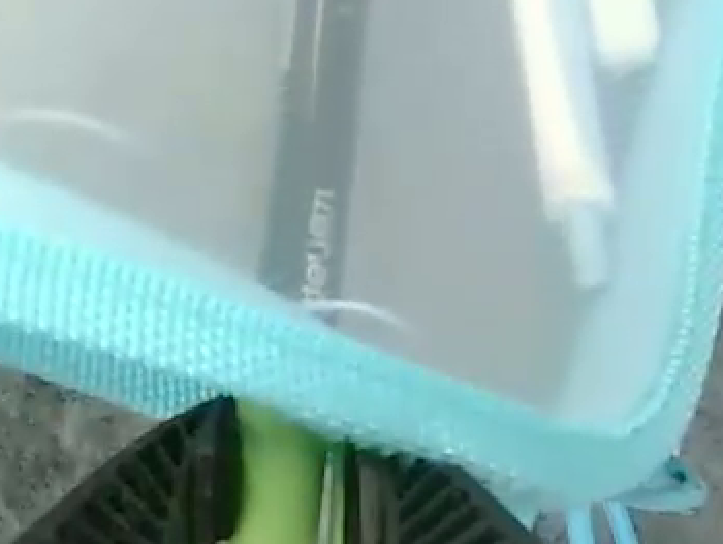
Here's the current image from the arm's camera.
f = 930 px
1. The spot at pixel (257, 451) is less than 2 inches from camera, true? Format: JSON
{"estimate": false}
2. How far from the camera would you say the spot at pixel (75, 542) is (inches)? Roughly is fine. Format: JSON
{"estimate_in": 4}
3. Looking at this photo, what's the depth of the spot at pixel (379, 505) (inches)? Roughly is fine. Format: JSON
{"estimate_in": 5}
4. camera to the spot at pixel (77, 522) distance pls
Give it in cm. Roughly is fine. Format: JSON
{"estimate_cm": 10}
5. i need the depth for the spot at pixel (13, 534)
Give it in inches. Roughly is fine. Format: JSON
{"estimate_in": 9}
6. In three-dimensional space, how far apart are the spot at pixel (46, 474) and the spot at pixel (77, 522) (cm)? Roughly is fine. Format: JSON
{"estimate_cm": 15}
